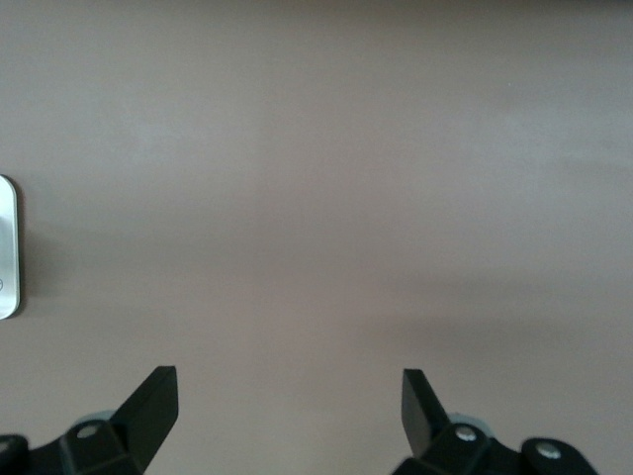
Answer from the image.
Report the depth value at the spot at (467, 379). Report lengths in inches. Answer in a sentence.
The spot at (467, 379) sits about 23.8 in away.
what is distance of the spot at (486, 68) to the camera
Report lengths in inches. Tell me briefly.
Somewhere near 21.4 in.
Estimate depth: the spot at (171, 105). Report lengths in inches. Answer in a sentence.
The depth is 21.5 in.
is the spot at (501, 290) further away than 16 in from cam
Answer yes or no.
yes
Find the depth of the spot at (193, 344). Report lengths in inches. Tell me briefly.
Looks like 23.4 in.
